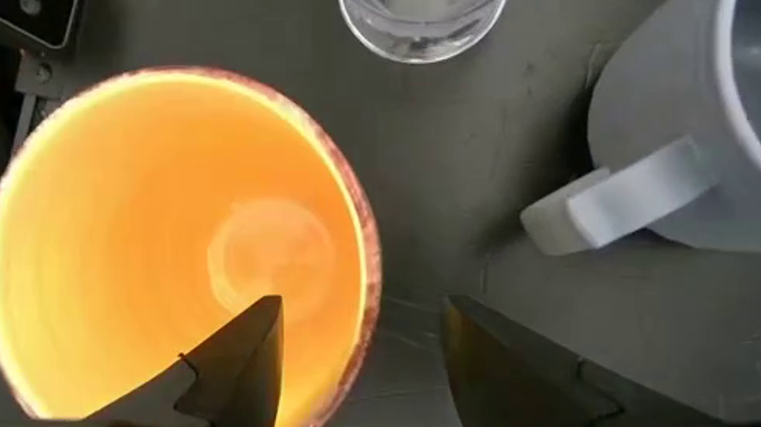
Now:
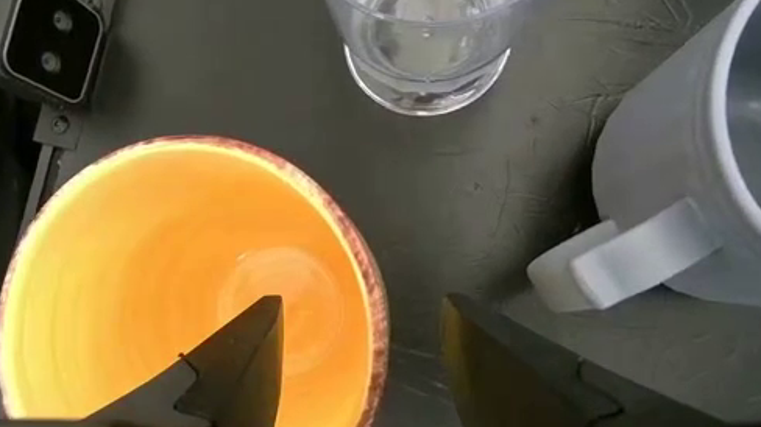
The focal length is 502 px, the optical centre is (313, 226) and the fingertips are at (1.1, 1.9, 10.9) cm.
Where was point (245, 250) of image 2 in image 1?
[237, 199]
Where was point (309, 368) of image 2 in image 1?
[300, 319]
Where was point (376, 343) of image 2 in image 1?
[368, 298]
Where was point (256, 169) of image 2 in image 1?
[248, 102]
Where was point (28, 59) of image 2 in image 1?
[6, 1]
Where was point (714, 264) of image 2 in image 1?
[709, 204]
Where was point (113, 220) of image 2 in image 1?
[97, 165]
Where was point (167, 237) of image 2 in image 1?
[156, 180]
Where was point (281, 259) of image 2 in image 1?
[275, 212]
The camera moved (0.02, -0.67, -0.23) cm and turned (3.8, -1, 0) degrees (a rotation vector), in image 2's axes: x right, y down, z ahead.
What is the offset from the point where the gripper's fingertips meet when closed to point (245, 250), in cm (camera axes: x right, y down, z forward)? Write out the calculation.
Same point in image 1: (237, 199)
Lens distortion: small
Without the rotation = (237, 199) rotated by (-3.8, 1, 0) degrees = (246, 232)
Shift in y = 232 - 250 = -18 px
Pixels from centre = 232 - 226 = 6 px
Depth = (focal length * move down - pixels from centre * move ahead) / shift = (502 * (-0.67) - 6 * (-0.23)) / (-18) = (-336.34 - (-1.38)) / (-18) = -334.96 / (-18) = 18.6 cm
Right of the camera = (x - centre x) * depth / focal length = (245 - 313) * 18.6 / 502 = -2.5 cm
Down from the camera = (y - centre y) * depth / focal length = (250 - 226) * 18.6 / 502 = 0.9 cm
Offset = (right, down, depth) - fingertips = (-2.5, 0.9, 18.6) - (1.1, 1.9, 10.9) = (-3.6, -1.0, 7.7) cm
Between the fingers? no
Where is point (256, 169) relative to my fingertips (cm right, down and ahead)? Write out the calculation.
Same point in image 1: (248, 102)
Lens distortion: small
Without the rotation = (248, 102) rotated by (-3.8, 1, 0) degrees = (258, 137)
Shift in y = 137 - 169 = -32 px
Pixels from centre = 137 - 226 = -89 px
Depth = (focal length * move down - pixels from centre * move ahead) / shift = (502 * (-0.67) - (-89) * (-0.23)) / (-32) = (-336.34 - 20.47) / (-32) = -356.81 / (-32) = 11.2 cm
Right of the camera = (x - centre x) * depth / focal length = (256 - 313) * 11.2 / 502 = -1.3 cm
Down from the camera = (y - centre y) * depth / focal length = (169 - 226) * 11.2 / 502 = -1.3 cm
Offset = (right, down, depth) - fingertips = (-1.3, -1.3, 11.2) - (1.1, 1.9, 10.9) = (-2.4, -3.2, 0.3) cm
Between the fingers? no
